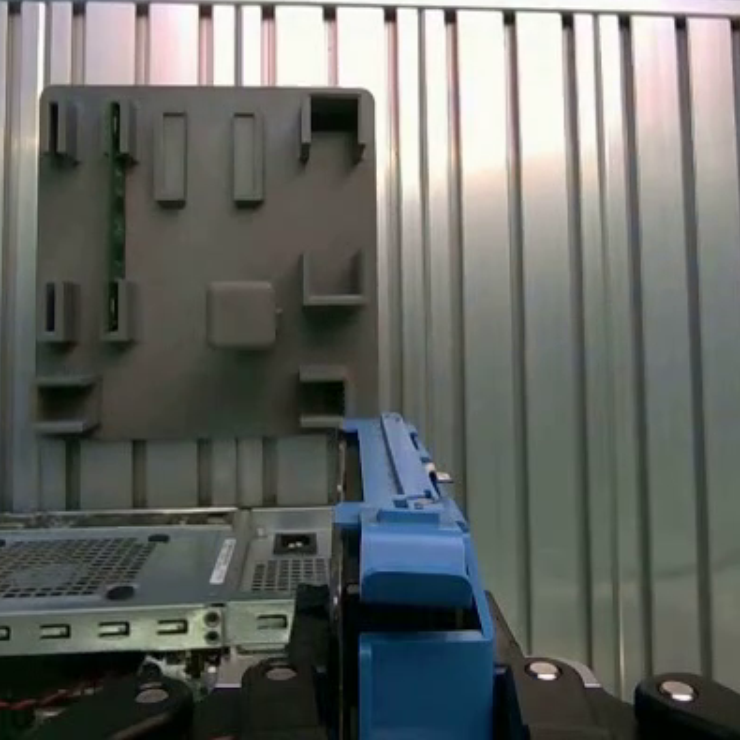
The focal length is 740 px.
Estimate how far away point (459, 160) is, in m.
0.479
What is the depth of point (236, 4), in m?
0.470
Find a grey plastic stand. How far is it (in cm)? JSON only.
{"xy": [210, 233], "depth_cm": 45.0}
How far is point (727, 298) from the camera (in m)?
0.488
